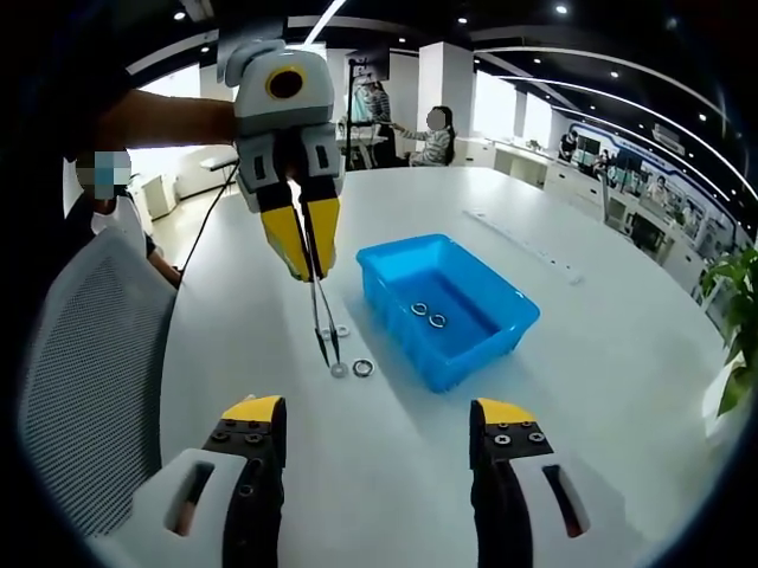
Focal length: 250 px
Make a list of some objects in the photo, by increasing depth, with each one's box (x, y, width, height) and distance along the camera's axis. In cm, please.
metal ring: [330, 362, 18, 17], 21.2 cm
metal ring: [352, 359, 23, 18], 21.6 cm
metal ring: [429, 314, 18, 15], 25.9 cm
blue plastic bin: [356, 234, 184, 159], 26.7 cm
white plastic strip: [463, 209, 121, 76], 34.7 cm

